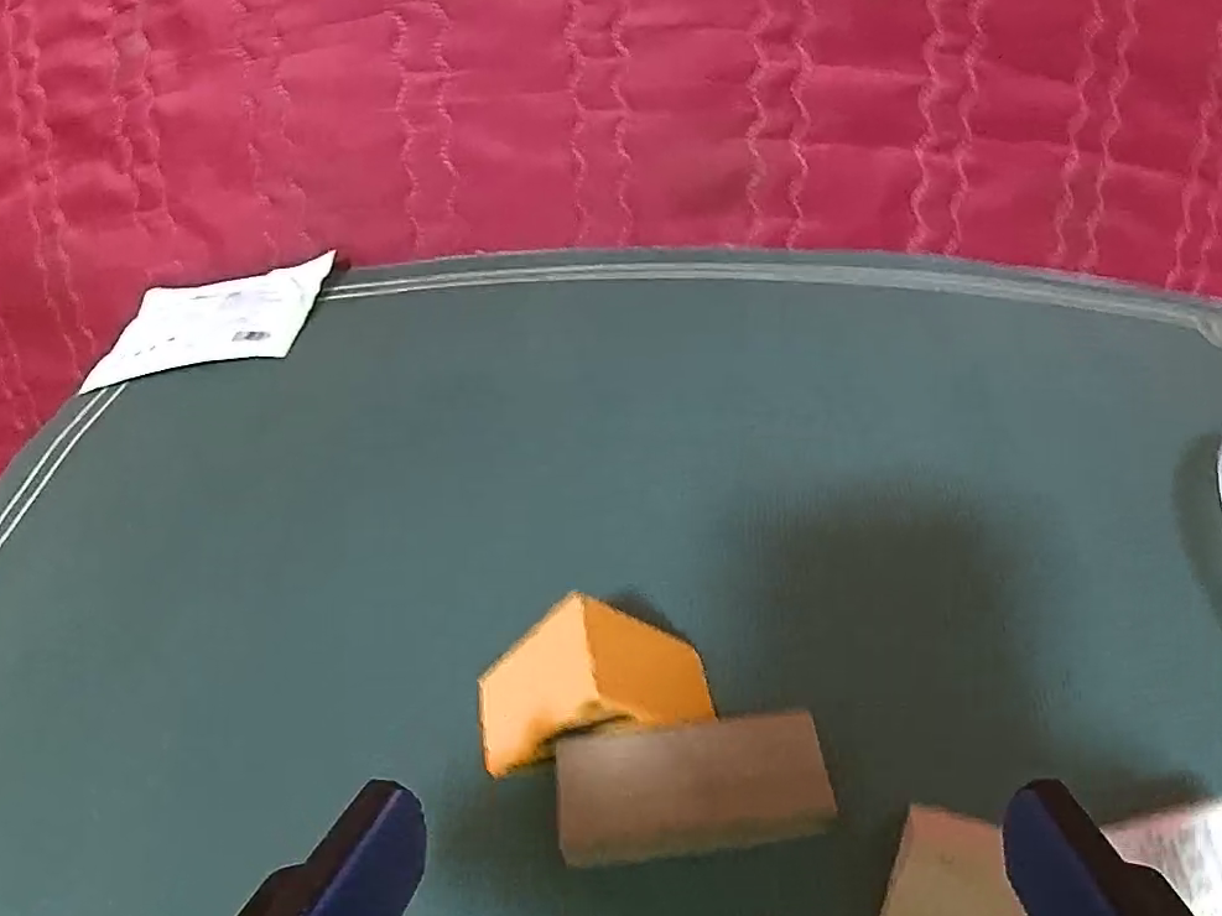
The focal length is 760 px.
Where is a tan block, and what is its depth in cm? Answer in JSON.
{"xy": [693, 806], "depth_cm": 15.6}
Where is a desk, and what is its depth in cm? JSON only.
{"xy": [221, 568], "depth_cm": 22.0}
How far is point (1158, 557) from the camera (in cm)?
23.5
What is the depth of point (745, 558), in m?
0.23
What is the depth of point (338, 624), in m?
0.21
